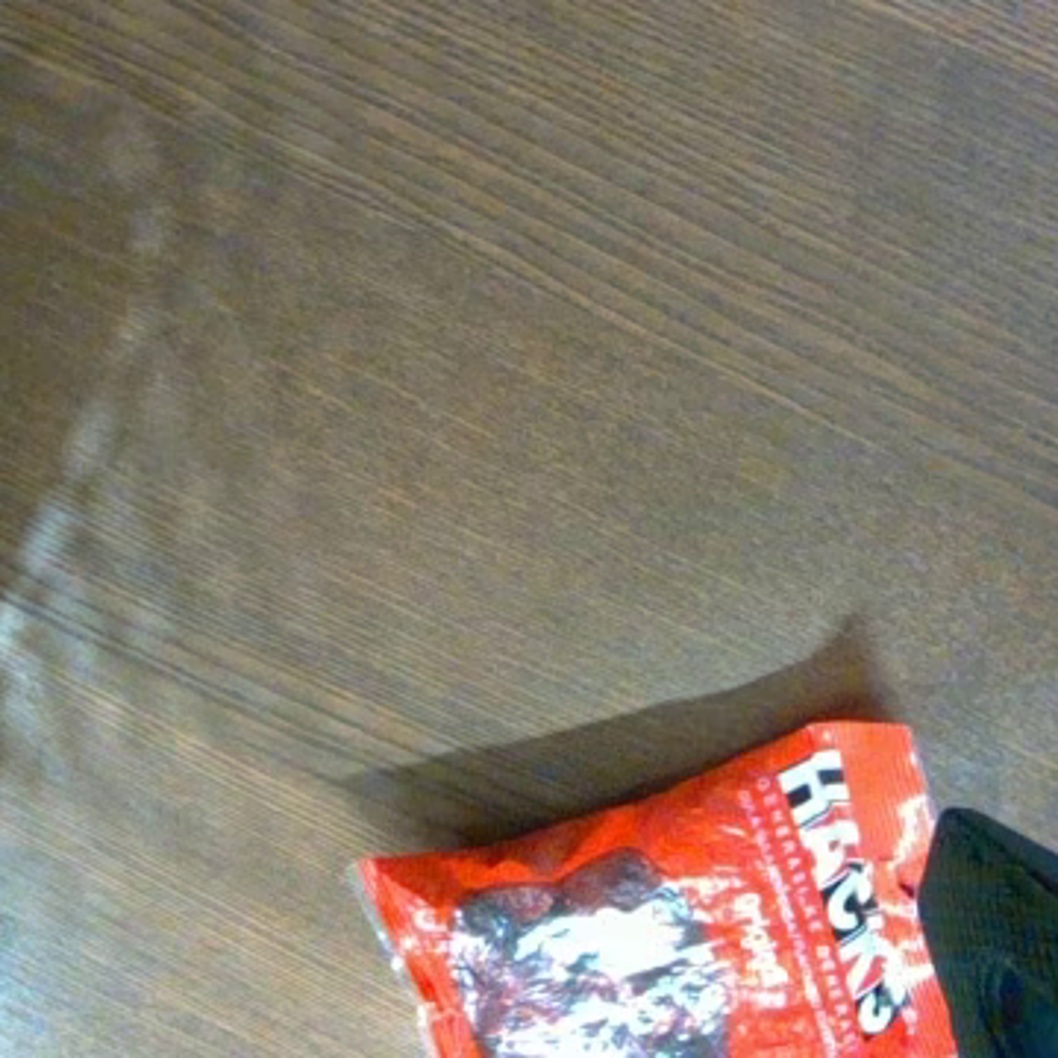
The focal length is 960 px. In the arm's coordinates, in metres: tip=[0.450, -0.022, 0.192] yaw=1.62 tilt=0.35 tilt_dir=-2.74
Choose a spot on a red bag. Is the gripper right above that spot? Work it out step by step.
Red bag: at (689, 927)
Spot straight below the gripper: (540, 557)
Offset right in the picture ≈ 0.047 m
Offset up in the picture ≈ -0.103 m
Picture right, in the arm's axes = (cos(yaw), sin(yaw)) = (cos(1.62), sin(1.62)) = (-0.049, 0.999)
Picture up, in the arm's axes = (-sin(yaw), cos(yaw)) = (-0.999, -0.049)
Move = offset right * picture right + offset up * picture up = 0.047 * (-0.049, 0.999) + (-0.103) * (-0.999, -0.049) = (0.101, 0.052) m
New position = tip + move = (0.450, -0.022) + (0.101, 0.052) = (0.551, 0.030) m
Distance to move = sqrt(0.101^2 + 0.052^2) = 0.114 m
Lined up (within 0.02 m)? 0.114 >= 0.02, so no
